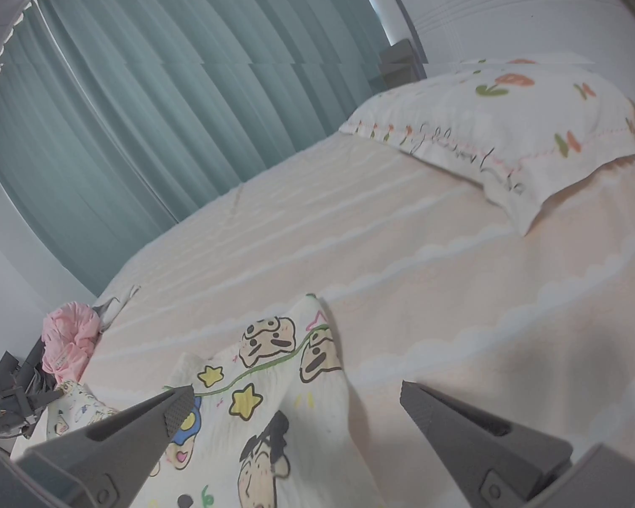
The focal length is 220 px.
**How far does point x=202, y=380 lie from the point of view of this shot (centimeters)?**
Around 14 centimeters.

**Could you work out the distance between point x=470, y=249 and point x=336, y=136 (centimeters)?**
Approximately 76 centimeters.

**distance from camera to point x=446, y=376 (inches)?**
It's roughly 4 inches from the lens.

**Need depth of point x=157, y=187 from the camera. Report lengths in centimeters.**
Roughly 120 centimeters from the viewpoint.

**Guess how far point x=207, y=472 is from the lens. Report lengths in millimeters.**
The depth is 81 millimeters.

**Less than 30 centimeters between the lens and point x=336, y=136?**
no

